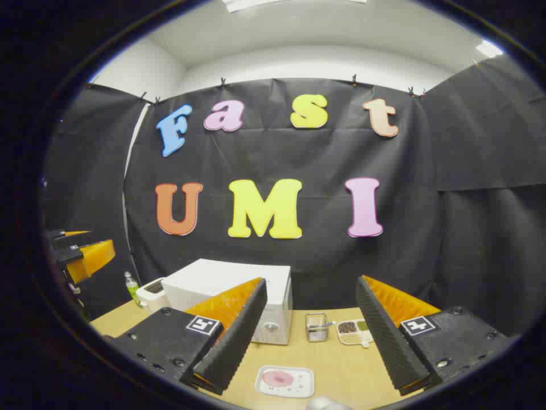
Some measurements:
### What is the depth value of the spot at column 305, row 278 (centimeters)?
approx. 78.0 cm

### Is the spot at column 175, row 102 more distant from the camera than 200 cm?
no

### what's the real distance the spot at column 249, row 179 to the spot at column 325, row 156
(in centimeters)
approx. 37.5 cm

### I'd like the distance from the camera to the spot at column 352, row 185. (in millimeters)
approx. 767 mm

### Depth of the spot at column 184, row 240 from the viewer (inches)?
approx. 32.7 in

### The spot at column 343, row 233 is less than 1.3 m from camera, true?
yes

